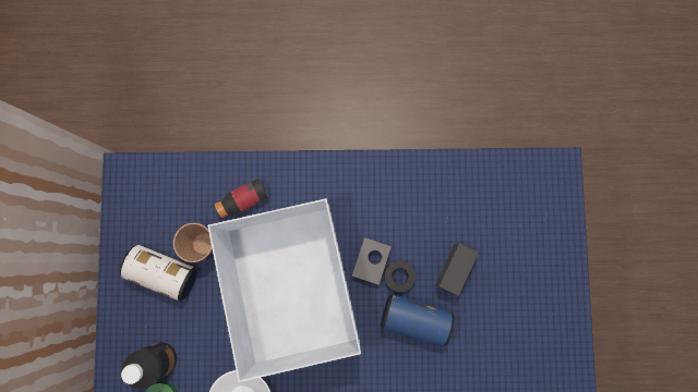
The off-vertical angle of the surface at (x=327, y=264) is 90 degrees.
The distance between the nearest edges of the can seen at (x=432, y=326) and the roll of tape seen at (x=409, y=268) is 0.9 cm.
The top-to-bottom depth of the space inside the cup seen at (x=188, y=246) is 7.3 cm.
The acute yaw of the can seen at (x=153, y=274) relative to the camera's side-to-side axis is 22 degrees.
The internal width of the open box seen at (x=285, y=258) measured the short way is 19.6 cm.
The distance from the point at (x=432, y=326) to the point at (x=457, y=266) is 11.8 cm.
